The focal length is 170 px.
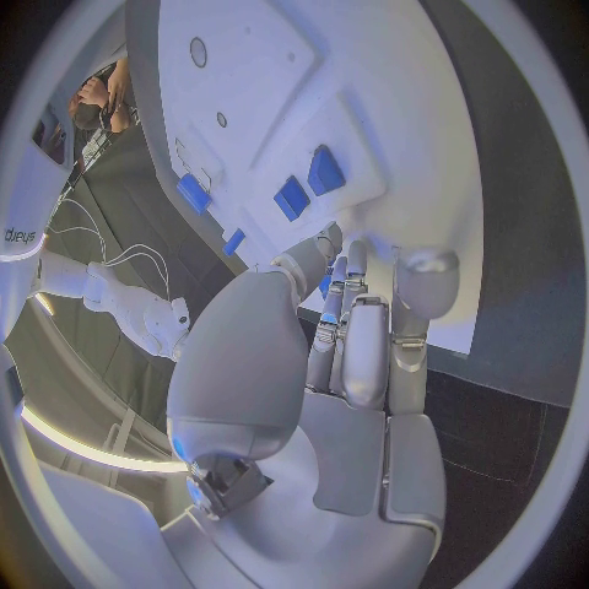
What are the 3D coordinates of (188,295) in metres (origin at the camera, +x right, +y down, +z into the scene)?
(-0.822, -0.006, 1.087)

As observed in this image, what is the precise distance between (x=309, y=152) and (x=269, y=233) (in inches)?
5.35

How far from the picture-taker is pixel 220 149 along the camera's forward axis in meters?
0.141

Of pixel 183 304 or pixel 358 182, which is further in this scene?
pixel 183 304

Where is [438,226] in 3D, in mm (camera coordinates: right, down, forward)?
(86, -34, 78)

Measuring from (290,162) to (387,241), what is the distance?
0.087 m

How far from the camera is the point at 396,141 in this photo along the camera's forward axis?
0.204 ft

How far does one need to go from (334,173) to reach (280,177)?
5.7 cm

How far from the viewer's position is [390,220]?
0.329ft

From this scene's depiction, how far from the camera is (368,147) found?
7.3 centimetres

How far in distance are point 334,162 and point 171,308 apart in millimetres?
427

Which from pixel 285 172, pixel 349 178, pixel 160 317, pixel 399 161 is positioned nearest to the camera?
pixel 399 161

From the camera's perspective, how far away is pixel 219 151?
14.6 cm

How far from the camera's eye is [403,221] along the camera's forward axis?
0.094 meters

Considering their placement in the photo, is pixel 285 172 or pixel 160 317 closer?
pixel 285 172

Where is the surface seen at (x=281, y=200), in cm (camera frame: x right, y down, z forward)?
(-1.2, -5.7, 11.6)

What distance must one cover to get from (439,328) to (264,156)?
0.708 feet

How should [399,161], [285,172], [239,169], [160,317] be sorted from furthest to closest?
[160,317]
[239,169]
[285,172]
[399,161]

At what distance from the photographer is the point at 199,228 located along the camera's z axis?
1.790 ft

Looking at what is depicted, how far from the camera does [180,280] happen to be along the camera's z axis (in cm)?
104.0

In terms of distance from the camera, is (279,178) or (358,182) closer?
(358,182)

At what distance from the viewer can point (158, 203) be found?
85.0 centimetres

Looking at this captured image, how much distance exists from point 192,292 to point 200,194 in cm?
107.2
